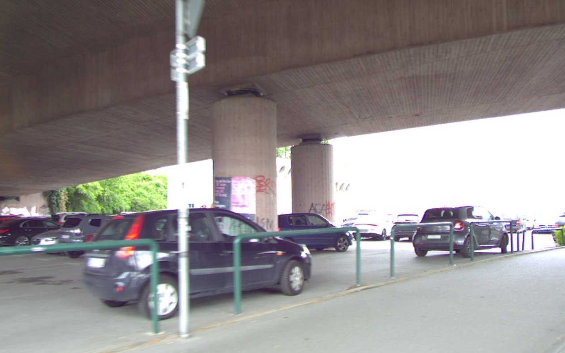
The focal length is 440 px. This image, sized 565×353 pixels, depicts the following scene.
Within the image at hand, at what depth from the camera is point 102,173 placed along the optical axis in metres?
27.2

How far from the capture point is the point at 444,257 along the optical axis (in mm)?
12958

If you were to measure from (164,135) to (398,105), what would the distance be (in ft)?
30.6

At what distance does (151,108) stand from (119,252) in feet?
33.3

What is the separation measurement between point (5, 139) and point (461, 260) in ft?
57.0

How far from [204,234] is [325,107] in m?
10.7

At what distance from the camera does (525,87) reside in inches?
603

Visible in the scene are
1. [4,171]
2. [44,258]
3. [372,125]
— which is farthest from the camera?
[4,171]

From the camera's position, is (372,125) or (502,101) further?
(372,125)

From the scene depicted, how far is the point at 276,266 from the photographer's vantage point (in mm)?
7005

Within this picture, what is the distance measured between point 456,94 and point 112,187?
4856 centimetres

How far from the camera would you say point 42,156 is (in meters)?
21.1

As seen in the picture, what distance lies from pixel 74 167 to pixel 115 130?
9.08 metres

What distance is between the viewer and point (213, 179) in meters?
13.0

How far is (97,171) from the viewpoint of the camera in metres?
26.3

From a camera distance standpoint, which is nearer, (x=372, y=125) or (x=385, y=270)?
(x=385, y=270)

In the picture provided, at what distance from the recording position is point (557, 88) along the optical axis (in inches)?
627

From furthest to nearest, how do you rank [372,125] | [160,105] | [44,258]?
[372,125] → [44,258] → [160,105]

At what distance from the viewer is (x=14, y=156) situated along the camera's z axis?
20.8 meters

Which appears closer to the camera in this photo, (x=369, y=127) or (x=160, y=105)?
(x=160, y=105)

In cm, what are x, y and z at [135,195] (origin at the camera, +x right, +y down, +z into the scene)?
(-2226, 269, 6463)

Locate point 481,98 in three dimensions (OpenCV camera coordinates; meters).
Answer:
(6.78, -2.57, 16.14)

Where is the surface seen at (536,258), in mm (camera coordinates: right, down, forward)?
(6542, 2071, 12082)
